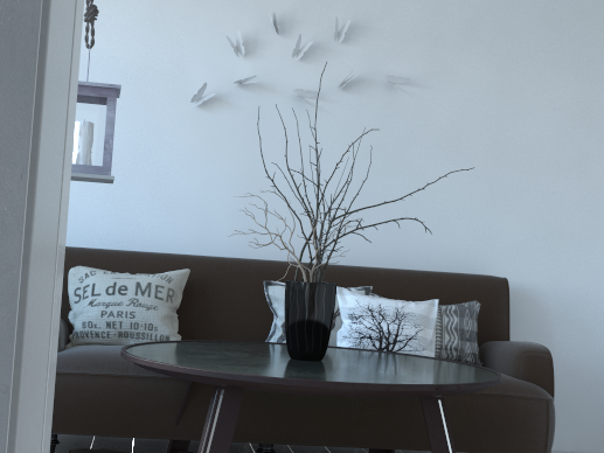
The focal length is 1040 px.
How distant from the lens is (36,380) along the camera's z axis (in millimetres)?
956

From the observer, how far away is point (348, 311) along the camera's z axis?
439 cm

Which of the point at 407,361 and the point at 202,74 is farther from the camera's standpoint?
the point at 202,74

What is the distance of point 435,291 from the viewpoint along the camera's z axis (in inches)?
186

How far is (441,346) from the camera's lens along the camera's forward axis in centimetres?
449

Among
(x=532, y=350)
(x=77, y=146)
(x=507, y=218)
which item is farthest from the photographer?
(x=507, y=218)

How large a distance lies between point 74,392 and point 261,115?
171 cm

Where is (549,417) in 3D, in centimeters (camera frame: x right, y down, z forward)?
(97, 75, 409)

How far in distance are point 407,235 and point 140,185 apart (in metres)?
1.29

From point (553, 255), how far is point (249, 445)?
174 cm

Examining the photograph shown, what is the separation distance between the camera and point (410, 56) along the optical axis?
5004 millimetres

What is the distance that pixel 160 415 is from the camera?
381 centimetres

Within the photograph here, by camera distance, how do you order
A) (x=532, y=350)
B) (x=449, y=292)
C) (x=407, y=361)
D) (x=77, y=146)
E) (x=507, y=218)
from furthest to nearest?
(x=507, y=218)
(x=449, y=292)
(x=532, y=350)
(x=407, y=361)
(x=77, y=146)

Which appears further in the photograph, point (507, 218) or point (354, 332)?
point (507, 218)

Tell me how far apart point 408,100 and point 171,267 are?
1.41m

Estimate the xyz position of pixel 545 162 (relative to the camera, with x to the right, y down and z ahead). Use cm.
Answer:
(119, -31, 508)

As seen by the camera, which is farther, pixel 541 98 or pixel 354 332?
pixel 541 98

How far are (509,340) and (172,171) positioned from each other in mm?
1745

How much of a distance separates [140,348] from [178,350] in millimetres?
130

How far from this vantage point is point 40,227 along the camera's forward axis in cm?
89

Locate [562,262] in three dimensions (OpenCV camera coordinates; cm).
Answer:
(128, 17, 508)

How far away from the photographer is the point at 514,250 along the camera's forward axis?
5.05 meters

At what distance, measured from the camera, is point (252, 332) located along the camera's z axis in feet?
15.0
